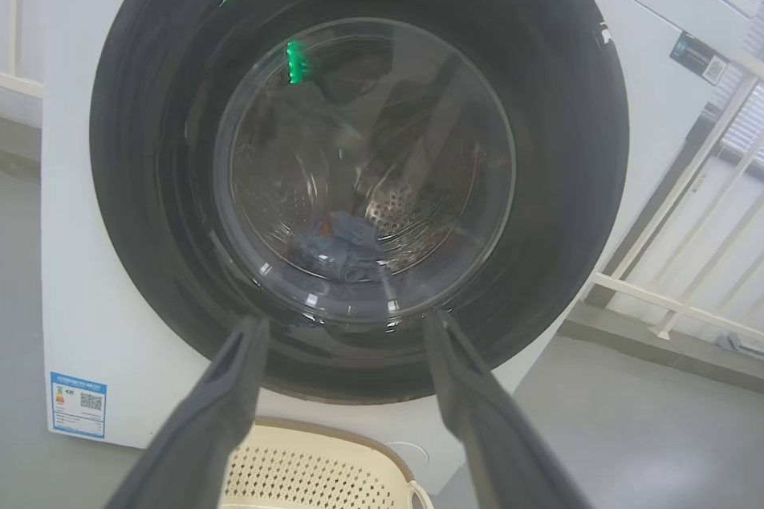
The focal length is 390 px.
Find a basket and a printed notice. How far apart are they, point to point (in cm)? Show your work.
Basket: at (320, 488), depth ~ 53.2 cm
Printed notice: at (78, 394), depth ~ 46.9 cm
Gap in the image plane ~ 32.9 cm
Depth gap = 53.2 - 46.9 = 6.3 cm
Distance = sqrt(gap in the image plane**2 + depth gap**2) = sqrt(32.9**2 + 6.3**2) = 33.5 cm
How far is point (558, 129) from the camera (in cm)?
33.3
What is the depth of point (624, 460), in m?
0.859
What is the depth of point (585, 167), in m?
0.341
